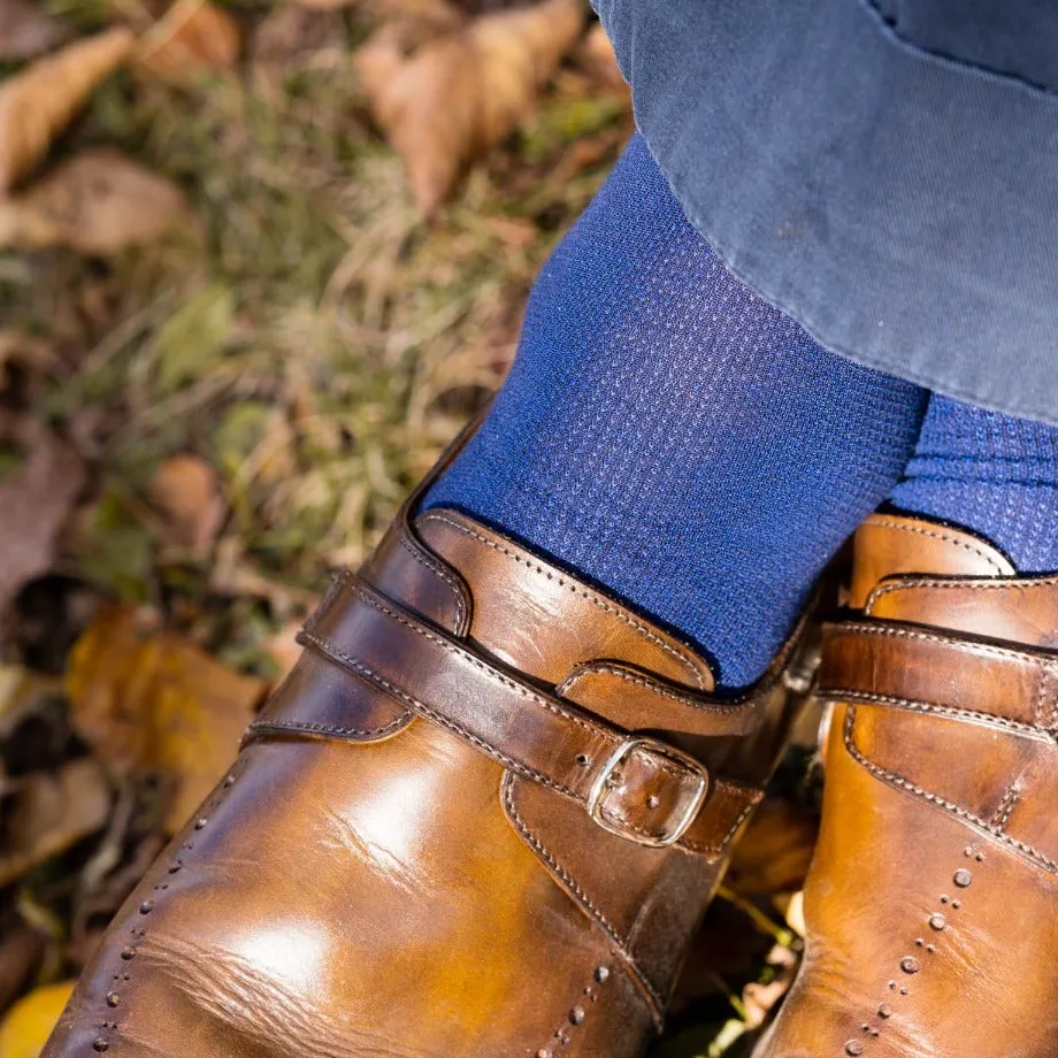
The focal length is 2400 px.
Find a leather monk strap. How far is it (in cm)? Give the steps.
Position in the image: (529, 725)
Opposite edges: (317, 608), (731, 833)
Size in the image = sqrt((731 - 317)^2 + (833 - 608)^2) = 471 px
True size ≈ 8.7 cm
Depth = focal length * true size / size in the image = 2400 * 8.7 / 471 = 44.3 cm
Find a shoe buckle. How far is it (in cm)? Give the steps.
Position in the image: (666, 772)
Opposite edges: (589, 799), (708, 782)
Size in the image = sqrt((708 - 589)^2 + (799 - 782)^2) = 120 px
True size ≈ 2.3 cm
Depth = focal length * true size / size in the image = 2400 * 2.3 / 120 = 46.0 cm
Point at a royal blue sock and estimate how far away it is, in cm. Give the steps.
Position in the image: (680, 432)
Opposite edges: (552, 255), (800, 607)
Size in the image = sqrt((800 - 552)^2 + (607 - 255)^2) = 431 px
True size ≈ 8.3 cm
Depth = focal length * true size / size in the image = 2400 * 8.3 / 431 = 46.2 cm
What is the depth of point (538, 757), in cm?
44.2
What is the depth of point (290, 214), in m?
0.65
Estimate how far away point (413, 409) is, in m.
0.60
